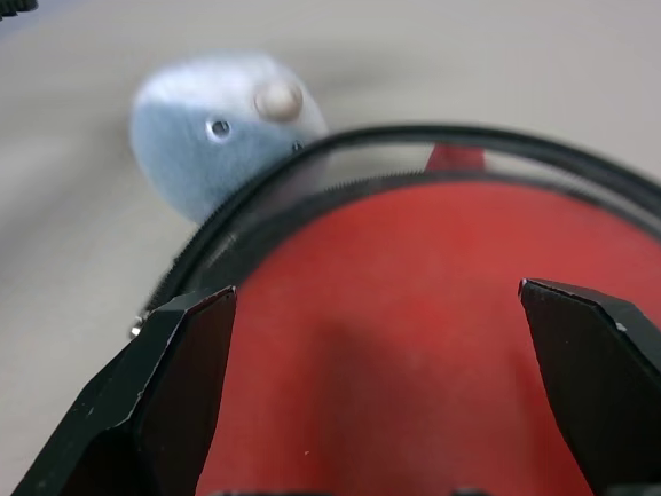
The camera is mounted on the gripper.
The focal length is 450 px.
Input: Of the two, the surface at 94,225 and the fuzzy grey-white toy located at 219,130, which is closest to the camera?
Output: The fuzzy grey-white toy located at 219,130.
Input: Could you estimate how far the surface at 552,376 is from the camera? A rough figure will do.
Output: 0.09 meters.
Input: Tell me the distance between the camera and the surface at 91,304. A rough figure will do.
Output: 0.19 meters.
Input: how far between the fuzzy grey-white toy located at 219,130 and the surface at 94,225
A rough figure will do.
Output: 0.10 meters.
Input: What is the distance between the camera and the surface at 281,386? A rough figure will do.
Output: 0.10 meters.
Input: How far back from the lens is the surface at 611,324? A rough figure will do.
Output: 0.07 meters.
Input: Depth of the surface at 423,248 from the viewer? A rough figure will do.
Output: 0.12 meters.
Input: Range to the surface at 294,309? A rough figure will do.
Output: 0.11 meters.
